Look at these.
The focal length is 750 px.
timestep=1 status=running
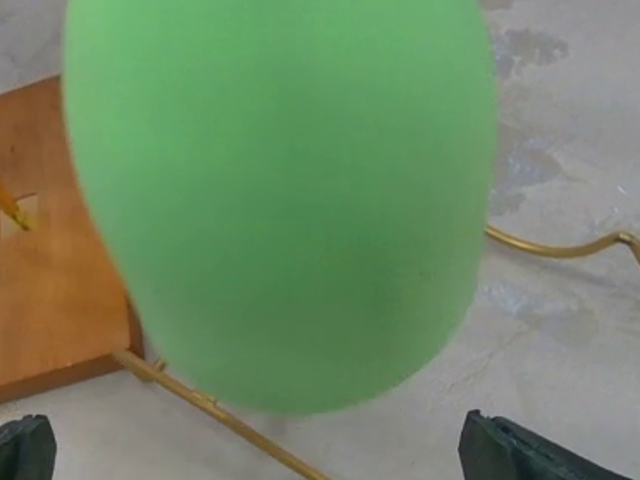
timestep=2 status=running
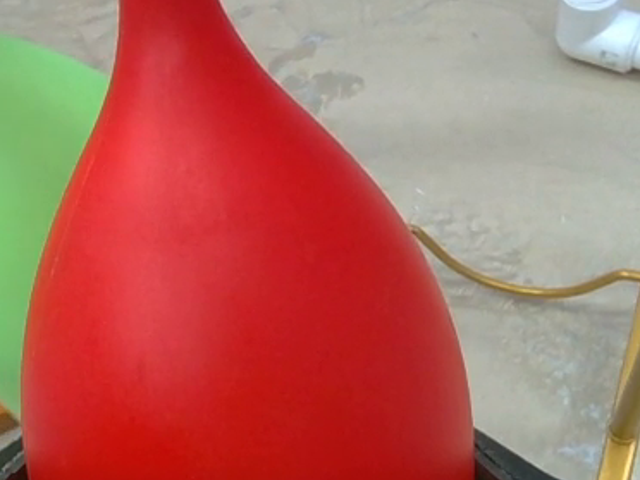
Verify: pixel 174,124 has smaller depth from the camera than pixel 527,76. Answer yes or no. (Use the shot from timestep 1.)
Yes
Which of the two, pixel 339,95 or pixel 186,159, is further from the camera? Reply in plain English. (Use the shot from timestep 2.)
Of pixel 339,95 and pixel 186,159, the one sitting further away is pixel 339,95.
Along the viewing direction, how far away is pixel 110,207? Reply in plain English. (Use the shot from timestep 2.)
Pixel 110,207 is at a depth of 88 mm.
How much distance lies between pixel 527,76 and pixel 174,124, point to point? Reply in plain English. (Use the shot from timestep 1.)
The real-world distance between pixel 527,76 and pixel 174,124 is approximately 364 mm.
